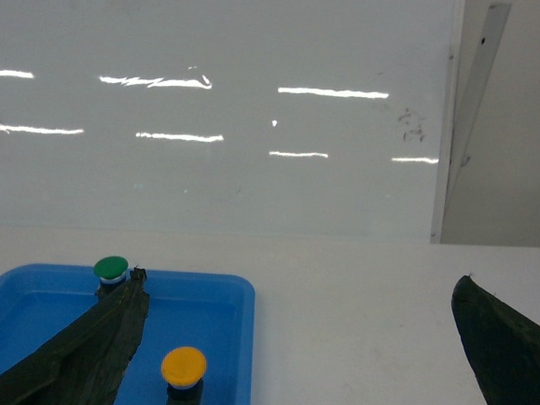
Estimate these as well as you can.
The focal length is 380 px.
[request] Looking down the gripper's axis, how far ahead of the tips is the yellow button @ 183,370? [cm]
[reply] 12.9 cm.
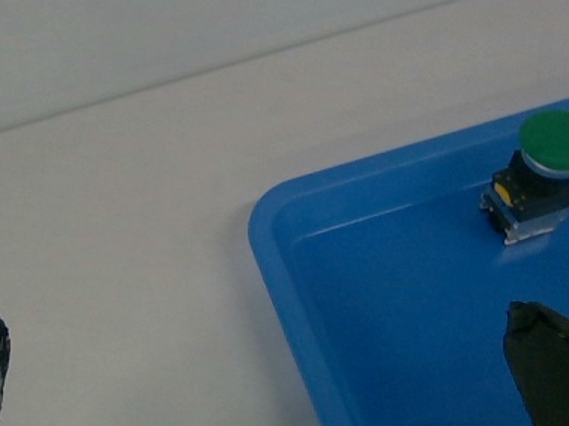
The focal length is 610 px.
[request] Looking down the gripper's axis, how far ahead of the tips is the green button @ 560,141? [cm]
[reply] 19.2 cm.
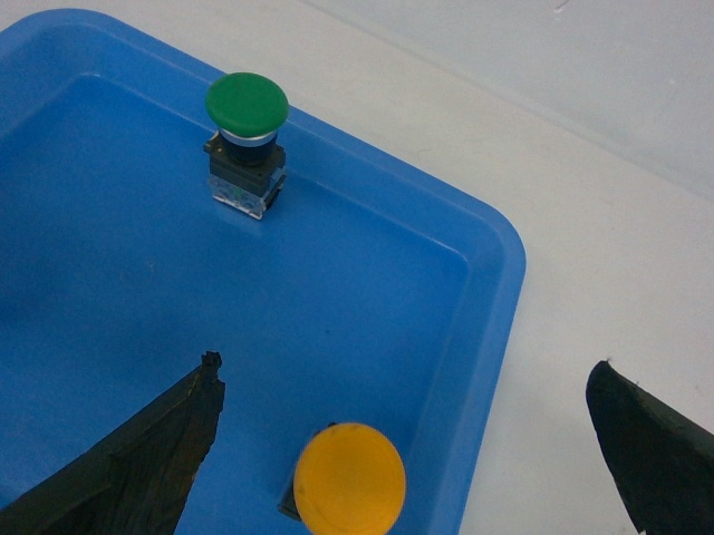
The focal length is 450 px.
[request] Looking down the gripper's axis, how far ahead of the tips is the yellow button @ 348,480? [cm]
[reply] 1.9 cm.
